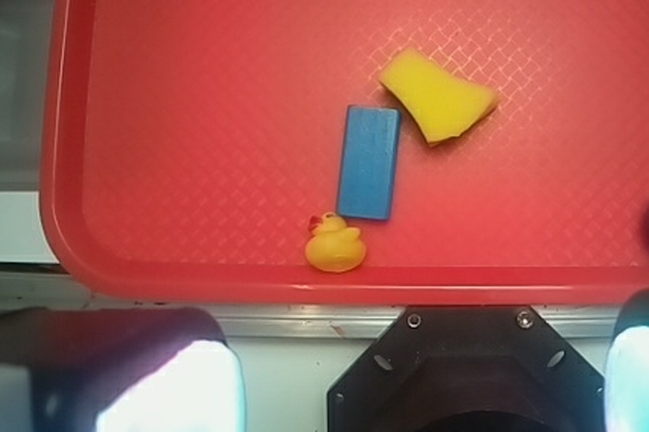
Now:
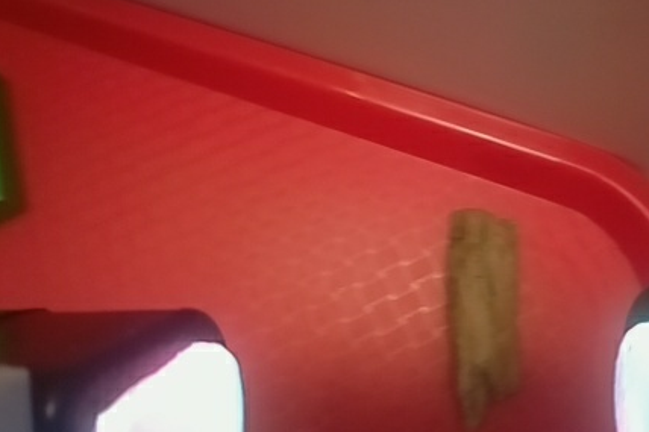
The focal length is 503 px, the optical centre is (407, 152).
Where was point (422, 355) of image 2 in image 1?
out of view
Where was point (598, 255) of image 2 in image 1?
out of view
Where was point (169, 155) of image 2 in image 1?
out of view
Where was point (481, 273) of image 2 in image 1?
out of view
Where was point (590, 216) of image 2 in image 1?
out of view
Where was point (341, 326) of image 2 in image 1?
out of view
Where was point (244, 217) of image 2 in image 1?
out of view
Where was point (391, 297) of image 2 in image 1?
out of view
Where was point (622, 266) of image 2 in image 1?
out of view
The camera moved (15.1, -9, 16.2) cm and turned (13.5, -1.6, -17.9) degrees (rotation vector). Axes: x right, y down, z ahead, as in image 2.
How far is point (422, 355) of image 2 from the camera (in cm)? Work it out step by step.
Same point in image 1: out of view, so can't triangulate
Depth ≈ 16.8 cm
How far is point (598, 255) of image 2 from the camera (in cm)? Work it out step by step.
Same point in image 1: out of view, so can't triangulate
Depth ≈ 17.8 cm
